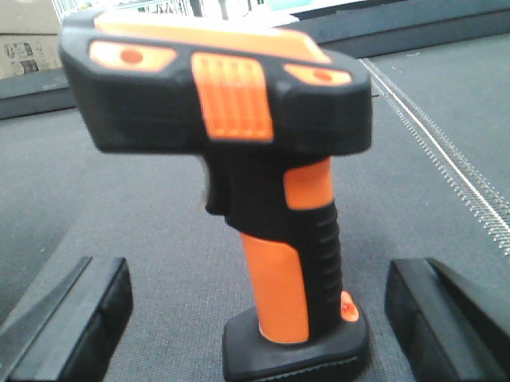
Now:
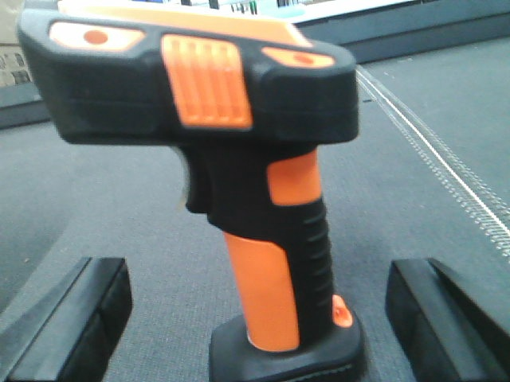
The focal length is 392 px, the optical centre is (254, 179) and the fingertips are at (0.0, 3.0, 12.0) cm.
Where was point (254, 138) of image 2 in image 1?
[274, 149]
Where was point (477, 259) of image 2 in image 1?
[479, 257]
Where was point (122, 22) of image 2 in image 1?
[155, 41]
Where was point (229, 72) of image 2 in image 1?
[254, 89]
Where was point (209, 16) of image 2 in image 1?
[234, 33]
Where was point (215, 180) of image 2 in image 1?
[235, 185]
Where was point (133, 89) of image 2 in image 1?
[166, 105]
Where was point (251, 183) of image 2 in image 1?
[268, 188]
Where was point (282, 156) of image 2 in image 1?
[298, 164]
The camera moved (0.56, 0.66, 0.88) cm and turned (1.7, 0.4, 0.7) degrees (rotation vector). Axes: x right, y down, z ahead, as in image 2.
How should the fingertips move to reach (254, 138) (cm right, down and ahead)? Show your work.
Match in image 1: (274, 149)
Lens distortion: small
With the camera's turn undone = (274, 149) rotated by (-1.7, -0.4, -0.7) degrees = (271, 160)
Disparity in y = 160 - 138 = 22 px
Pixels from centre = 160 - 179 = -19 px
Depth = (focal length * move down - pixels from centre * move ahead) / disparity = (392 * 0.66 - (-19) * 0.88) / 22 = (258.72 - (-16.72)) / 22 = 275.44 / 22 = 12.5 cm
Right of the camera = (x - centre x) * depth / focal length = (254 - 254) * 12.5 / 392 = 0.0 cm
Down from the camera = (y - centre y) * depth / focal length = (138 - 179) * 12.5 / 392 = -1.3 cm
From the fingertips = (right, down, depth) - fingertips = (0.0, -1.3, 12.5) - (0.0, 3.0, 12.0) = (0.0, -4.3, 0.5) cm
Would the fingertips close on that exact spot? no
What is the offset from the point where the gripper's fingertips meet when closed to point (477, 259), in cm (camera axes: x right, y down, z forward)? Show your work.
Match in image 1: (479, 257)
Lens distortion: small
With the camera's turn undone = (479, 257) rotated by (-1.7, -0.4, -0.7) degrees = (478, 266)
Disparity in y = 266 - 259 = 7 px, too small to triangulate
Estimated depth ~ 24.7 cm
Right of the camera ~ 13.9 cm
Down from the camera ~ 5.0 cm
From the fingertips = (right, down, depth) - fingertips = (13.9, 5.0, 24.7) - (0.0, 3.0, 12.0) = (13.9, 2.0, 12.7) cm
Would the fingertips close on that exact spot? no
